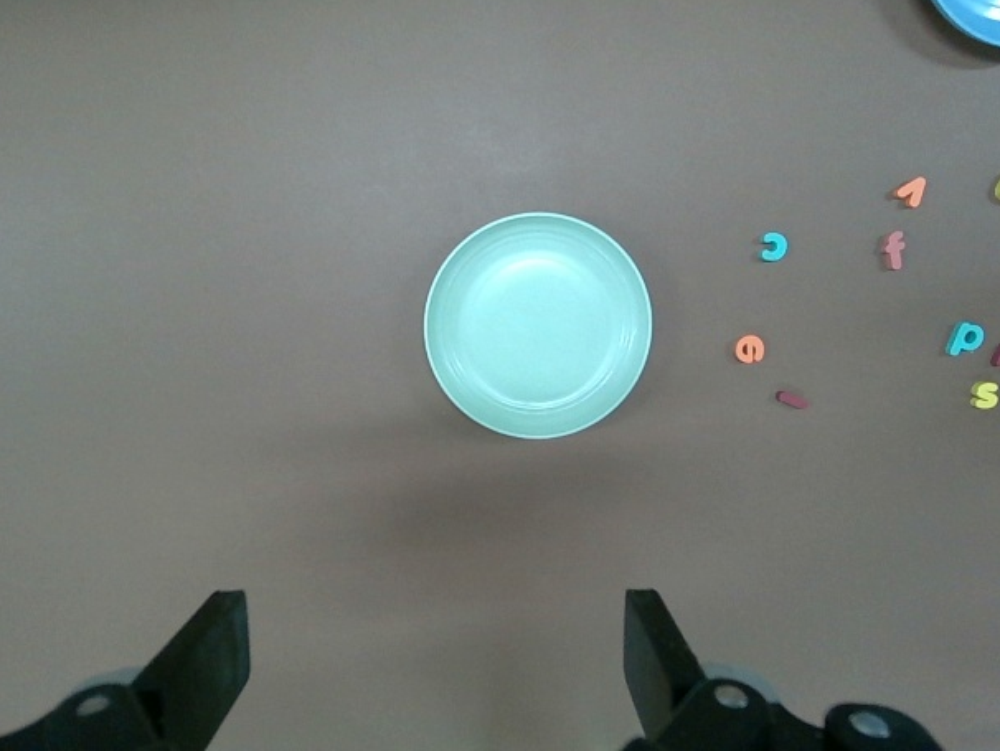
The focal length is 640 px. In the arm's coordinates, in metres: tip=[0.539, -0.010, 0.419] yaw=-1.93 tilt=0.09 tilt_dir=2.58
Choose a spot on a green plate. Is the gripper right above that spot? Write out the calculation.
Green plate: pixel (537, 306)
Spot straight below the gripper: (475, 347)
Offset right in the picture ≈ 0.056 m
Offset up in the picture ≈ 0.036 m
Picture right, in the arm's axes = (cos(yaw), sin(yaw)) = (cos(-1.93), sin(-1.93)) = (-0.352, -0.936)
Picture up, in the arm's axes = (-sin(yaw), cos(yaw)) = (0.936, -0.352)
Move = offset right × picture right + offset up × picture up = 0.056 × (-0.352, -0.936) + 0.036 × (0.936, -0.352) = (0.014, -0.065) m
Goal = tip + move = (0.539, -0.010) + (0.014, -0.065) = (0.553, -0.075) m
Length of the move = √(0.014² + (-0.065)²) = 0.066 m
Lined up (within 0.02 m)? 0.066 ≥ 0.02, so no
